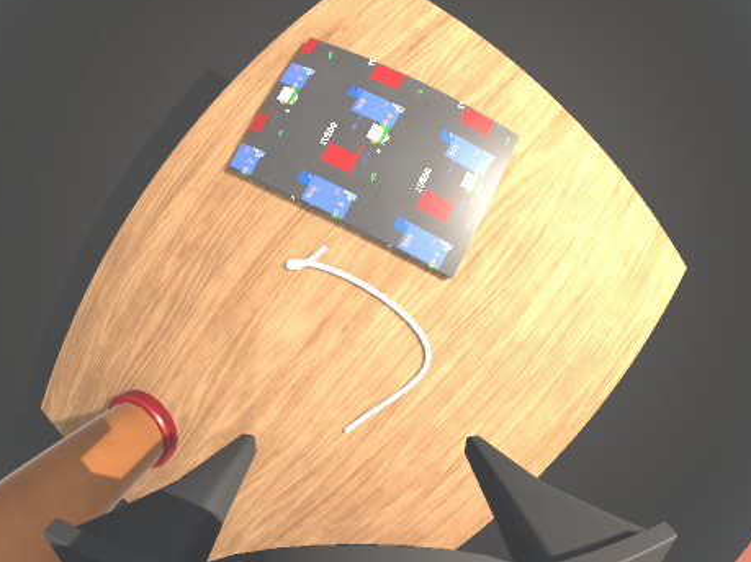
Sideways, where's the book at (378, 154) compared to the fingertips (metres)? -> 0.015 to the right
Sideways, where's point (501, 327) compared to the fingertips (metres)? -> 0.131 to the right
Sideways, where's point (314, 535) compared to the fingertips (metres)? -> 0.055 to the left
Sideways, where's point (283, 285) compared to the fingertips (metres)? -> 0.069 to the left
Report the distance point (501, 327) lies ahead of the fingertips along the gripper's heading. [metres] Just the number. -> 0.202
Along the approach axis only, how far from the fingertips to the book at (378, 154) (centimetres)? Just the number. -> 20.1
